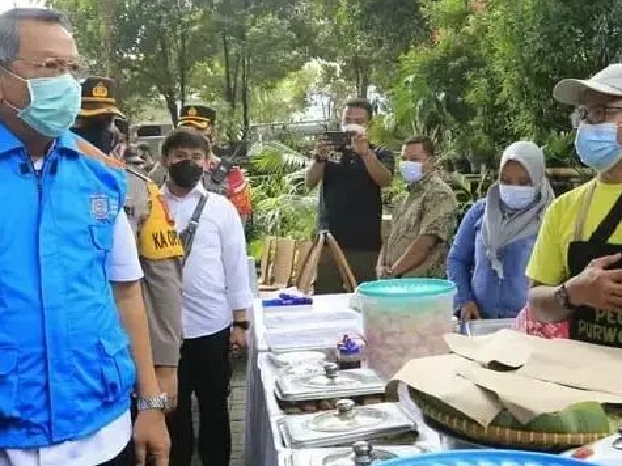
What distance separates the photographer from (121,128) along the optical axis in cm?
440

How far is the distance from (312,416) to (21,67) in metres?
1.06

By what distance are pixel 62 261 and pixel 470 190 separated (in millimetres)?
6056

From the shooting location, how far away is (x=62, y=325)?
171 centimetres

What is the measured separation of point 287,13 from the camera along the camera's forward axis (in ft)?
57.8

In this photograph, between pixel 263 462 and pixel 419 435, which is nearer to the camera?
pixel 419 435

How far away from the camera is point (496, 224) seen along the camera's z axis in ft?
11.5

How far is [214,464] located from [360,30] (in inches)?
361

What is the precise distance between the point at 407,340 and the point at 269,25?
15.4 meters

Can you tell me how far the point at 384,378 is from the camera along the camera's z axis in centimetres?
230

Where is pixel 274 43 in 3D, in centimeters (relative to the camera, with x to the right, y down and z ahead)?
(-79, -409, 1727)

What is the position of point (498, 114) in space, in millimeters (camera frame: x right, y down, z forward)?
(1730, -1094, 7342)

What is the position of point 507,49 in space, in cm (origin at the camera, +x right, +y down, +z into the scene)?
(148, -139, 601)

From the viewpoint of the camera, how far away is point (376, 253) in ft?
17.0

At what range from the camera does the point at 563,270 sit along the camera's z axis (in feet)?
6.90

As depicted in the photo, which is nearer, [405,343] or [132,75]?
[405,343]

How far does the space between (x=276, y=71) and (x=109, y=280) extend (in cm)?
1723

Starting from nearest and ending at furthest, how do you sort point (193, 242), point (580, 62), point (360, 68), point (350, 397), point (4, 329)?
point (4, 329) < point (350, 397) < point (193, 242) < point (580, 62) < point (360, 68)

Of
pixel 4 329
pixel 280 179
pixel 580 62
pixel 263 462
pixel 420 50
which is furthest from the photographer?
pixel 280 179

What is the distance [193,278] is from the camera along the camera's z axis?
353 centimetres

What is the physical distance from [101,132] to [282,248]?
3578 millimetres

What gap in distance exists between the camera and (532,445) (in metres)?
1.35

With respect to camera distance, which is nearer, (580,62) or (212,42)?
(580,62)
